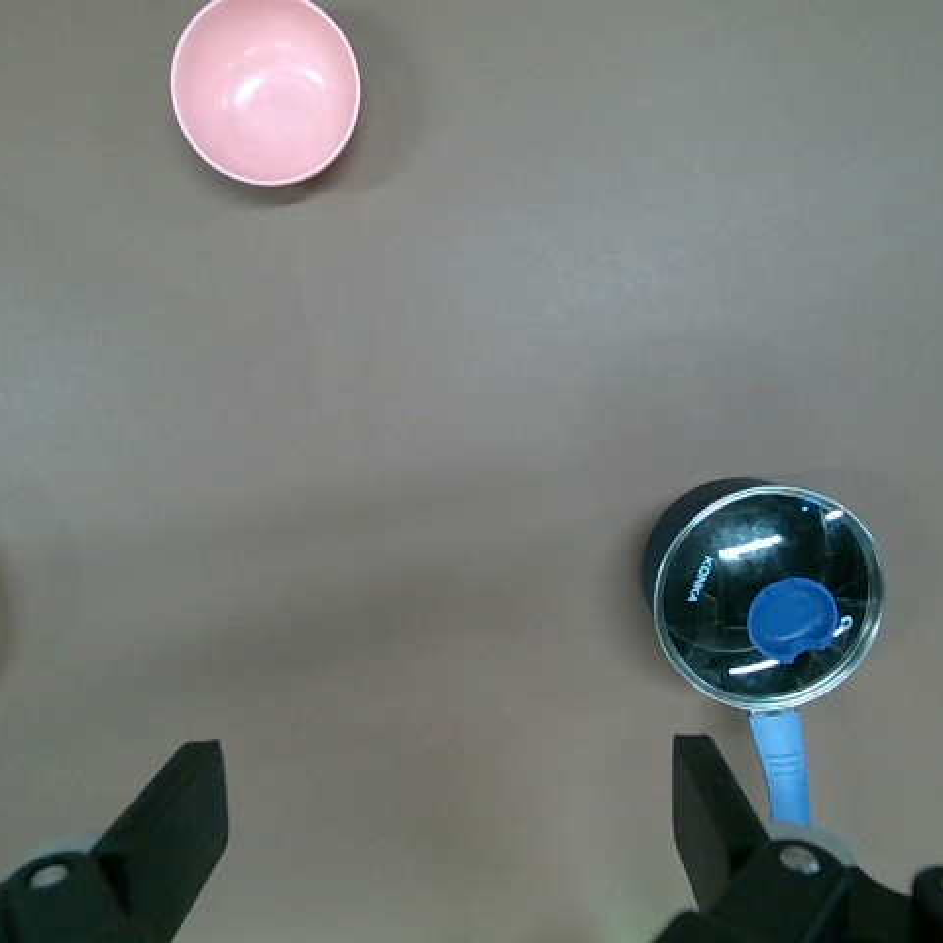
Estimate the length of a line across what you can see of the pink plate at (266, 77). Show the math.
Real size ≈ 13.8 cm
Edges: (171, 92), (358, 92)
Apparent size = 358 − 171 = 187 px
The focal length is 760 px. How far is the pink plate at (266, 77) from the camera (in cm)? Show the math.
Depth = focal length × real size ÷ apparent size = 760 × 13.8 ÷ 187 = 56.1 cm
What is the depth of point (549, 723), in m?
0.66
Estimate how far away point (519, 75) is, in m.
0.59
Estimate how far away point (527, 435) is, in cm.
62.9
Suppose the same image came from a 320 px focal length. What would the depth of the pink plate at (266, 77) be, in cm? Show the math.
Depth = focal length × real size ÷ apparent size = 320 × 13.8 ÷ 187 = 23.6 cm
